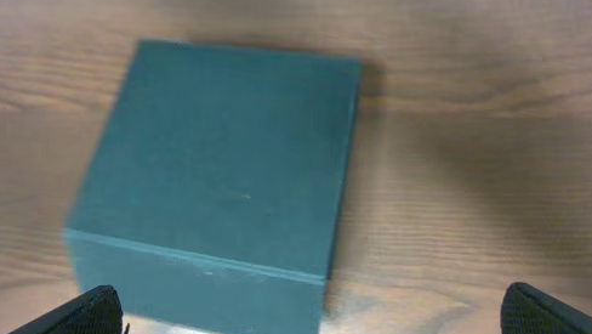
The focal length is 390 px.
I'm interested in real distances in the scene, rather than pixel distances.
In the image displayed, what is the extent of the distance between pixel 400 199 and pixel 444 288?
8.8cm

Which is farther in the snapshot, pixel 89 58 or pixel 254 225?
pixel 89 58

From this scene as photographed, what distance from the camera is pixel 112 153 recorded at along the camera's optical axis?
0.327 m

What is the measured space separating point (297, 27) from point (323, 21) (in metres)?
0.029

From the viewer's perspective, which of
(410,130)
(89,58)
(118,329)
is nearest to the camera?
(118,329)

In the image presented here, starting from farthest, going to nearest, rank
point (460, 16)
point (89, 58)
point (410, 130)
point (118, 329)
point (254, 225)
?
point (89, 58) > point (460, 16) > point (410, 130) > point (254, 225) > point (118, 329)

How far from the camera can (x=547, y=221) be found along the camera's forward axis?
0.348 m

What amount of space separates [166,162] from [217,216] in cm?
6.3

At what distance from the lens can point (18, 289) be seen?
39.6cm

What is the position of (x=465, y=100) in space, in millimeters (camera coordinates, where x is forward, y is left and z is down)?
(390, -170, -67)

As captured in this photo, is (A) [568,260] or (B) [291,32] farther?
(B) [291,32]

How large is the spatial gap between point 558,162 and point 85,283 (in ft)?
1.424

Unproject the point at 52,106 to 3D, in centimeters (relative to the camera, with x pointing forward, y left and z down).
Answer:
(45.3, 27.7, -6.9)

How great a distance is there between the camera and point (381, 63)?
1.359 ft

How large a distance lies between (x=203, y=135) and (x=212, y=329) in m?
0.161

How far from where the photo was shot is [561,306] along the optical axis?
0.077m

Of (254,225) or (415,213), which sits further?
(415,213)

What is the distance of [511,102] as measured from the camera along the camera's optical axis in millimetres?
383

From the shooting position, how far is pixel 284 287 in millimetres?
280

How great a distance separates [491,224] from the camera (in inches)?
13.94

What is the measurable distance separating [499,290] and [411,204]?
0.105 m

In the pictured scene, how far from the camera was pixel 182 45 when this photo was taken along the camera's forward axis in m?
0.352

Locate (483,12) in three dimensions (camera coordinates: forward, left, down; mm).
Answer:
(415, -200, -165)
